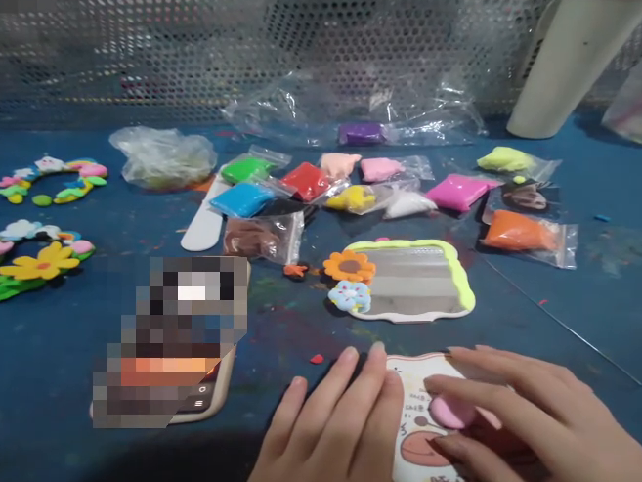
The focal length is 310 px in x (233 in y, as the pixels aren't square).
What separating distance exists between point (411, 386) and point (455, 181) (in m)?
0.270

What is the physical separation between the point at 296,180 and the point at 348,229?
0.096 metres

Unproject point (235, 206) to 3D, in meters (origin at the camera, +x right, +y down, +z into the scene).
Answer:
(-0.084, -0.043, 0.329)

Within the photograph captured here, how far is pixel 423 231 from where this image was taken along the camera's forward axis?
299 millimetres

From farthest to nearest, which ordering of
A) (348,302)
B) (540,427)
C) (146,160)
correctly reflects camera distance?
(146,160)
(348,302)
(540,427)

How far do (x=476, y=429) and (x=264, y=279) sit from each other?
0.203 meters

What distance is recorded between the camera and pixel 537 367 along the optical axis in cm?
14.9

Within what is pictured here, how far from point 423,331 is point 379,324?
3.2cm

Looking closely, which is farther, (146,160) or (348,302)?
(146,160)

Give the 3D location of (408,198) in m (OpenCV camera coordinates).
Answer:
(0.087, -0.055, 0.310)

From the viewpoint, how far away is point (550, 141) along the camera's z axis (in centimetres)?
42.2

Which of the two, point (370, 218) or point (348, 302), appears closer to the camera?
point (348, 302)

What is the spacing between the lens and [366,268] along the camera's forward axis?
0.253 m

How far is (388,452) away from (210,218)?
29.6cm

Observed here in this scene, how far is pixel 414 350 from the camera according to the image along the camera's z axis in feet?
0.661

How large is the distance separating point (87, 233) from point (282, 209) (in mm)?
203

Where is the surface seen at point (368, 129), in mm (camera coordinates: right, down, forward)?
(66, -195, 442)

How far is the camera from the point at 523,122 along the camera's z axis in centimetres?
42.3

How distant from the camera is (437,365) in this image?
0.185m

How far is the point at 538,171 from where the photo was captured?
345 mm

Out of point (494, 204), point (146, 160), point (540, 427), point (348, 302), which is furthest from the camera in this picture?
point (146, 160)

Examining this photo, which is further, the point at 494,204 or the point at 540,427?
the point at 494,204

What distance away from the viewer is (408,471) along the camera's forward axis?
0.141 meters
